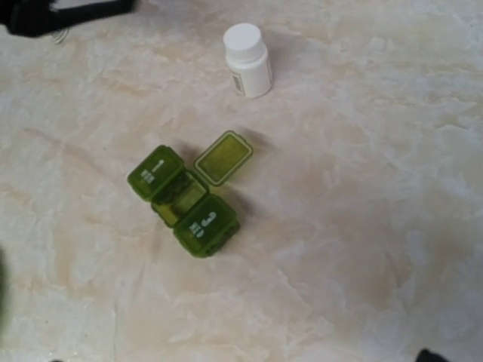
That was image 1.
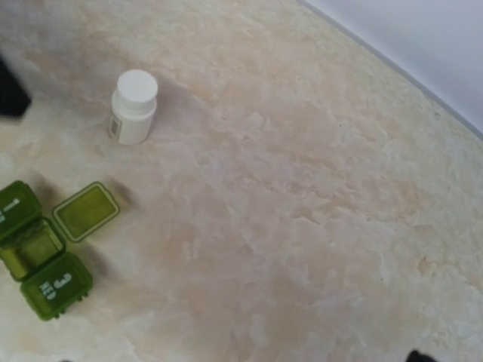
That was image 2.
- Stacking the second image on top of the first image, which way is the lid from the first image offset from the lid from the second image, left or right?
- Right
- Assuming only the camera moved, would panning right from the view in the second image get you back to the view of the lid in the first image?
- No
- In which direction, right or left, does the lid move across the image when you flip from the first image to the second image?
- Left
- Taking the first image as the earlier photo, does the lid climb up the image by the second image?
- No
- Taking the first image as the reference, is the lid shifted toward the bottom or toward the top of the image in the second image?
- Toward the bottom
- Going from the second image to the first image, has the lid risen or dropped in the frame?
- Risen
